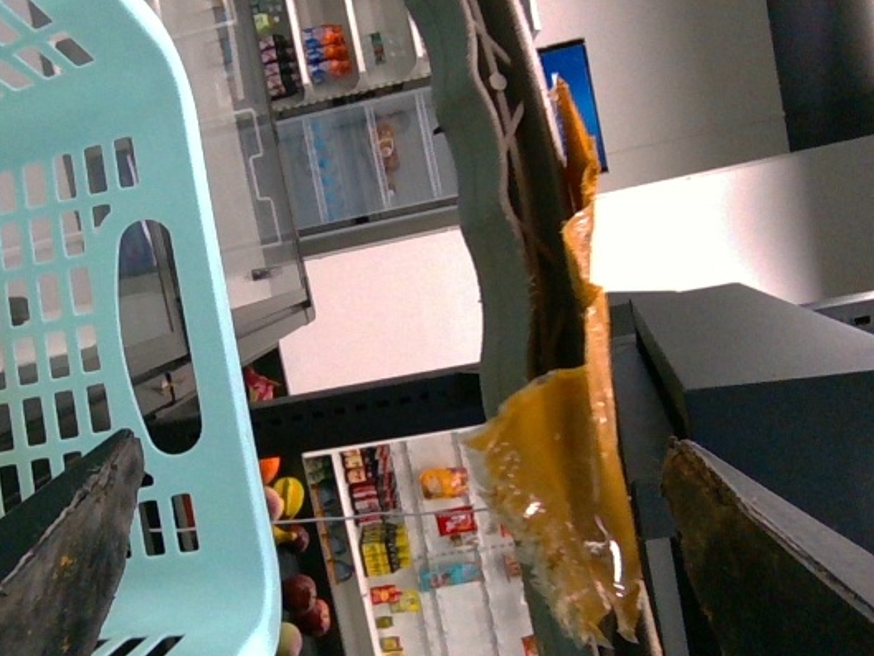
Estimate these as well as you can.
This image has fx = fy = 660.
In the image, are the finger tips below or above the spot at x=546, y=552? above
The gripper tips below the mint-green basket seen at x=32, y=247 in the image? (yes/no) yes
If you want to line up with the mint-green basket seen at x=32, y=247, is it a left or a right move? left
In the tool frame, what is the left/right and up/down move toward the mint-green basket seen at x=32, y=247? left: 15.6 centimetres, down: 5.6 centimetres
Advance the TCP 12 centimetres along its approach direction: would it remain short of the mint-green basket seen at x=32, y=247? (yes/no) yes
